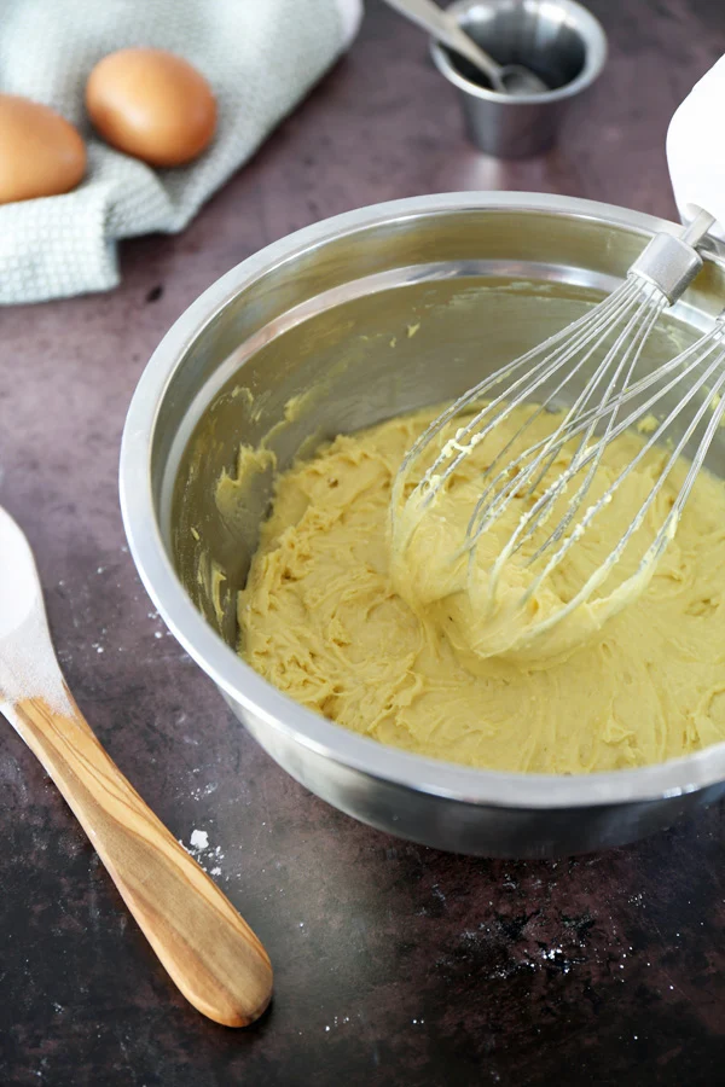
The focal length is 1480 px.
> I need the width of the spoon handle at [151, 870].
2.4 centimeters
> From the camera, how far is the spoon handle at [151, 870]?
46.8 centimeters
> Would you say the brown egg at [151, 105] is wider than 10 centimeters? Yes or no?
No
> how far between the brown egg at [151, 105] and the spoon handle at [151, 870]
32.1 centimeters
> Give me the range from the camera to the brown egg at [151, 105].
61.3 centimeters
